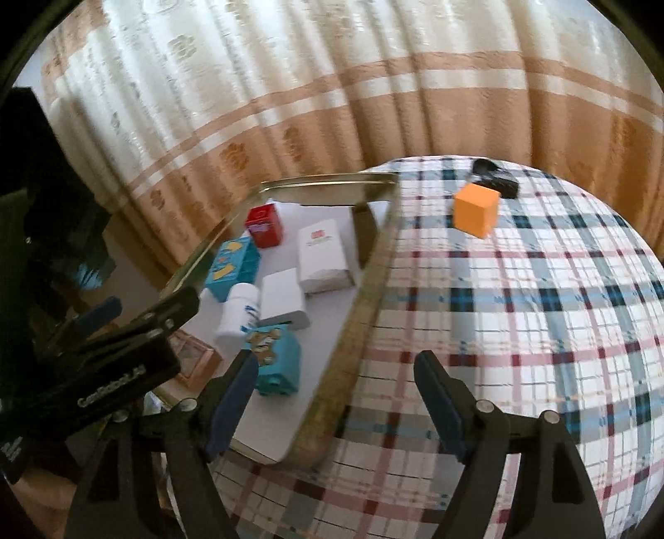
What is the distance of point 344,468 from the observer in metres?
0.130

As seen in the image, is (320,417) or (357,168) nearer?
(320,417)

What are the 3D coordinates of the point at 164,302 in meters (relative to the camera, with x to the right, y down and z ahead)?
(-0.090, 0.009, 0.114)

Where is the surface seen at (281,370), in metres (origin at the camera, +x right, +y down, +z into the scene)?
(-0.033, 0.052, 0.148)

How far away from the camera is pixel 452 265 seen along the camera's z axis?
0.214 meters

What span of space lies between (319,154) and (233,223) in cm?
30.2

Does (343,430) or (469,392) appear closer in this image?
(469,392)

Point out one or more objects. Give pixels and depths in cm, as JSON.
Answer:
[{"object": "plaid cloth", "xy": [518, 314], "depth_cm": 16.0}, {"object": "small blue box", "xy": [275, 358], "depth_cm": 15.3}, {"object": "metal tray", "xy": [360, 302], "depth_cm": 15.6}, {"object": "orange cube", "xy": [475, 209], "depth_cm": 20.6}]

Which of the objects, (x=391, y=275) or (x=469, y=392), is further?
(x=391, y=275)

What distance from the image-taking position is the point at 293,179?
0.314m

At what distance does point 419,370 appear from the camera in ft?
0.332

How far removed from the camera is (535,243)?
7.69 inches

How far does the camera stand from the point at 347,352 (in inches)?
5.74

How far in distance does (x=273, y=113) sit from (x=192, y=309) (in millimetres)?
426

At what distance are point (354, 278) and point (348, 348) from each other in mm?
88

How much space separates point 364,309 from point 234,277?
0.128 metres

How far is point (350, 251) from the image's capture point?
25.0 centimetres

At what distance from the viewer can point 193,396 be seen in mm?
176
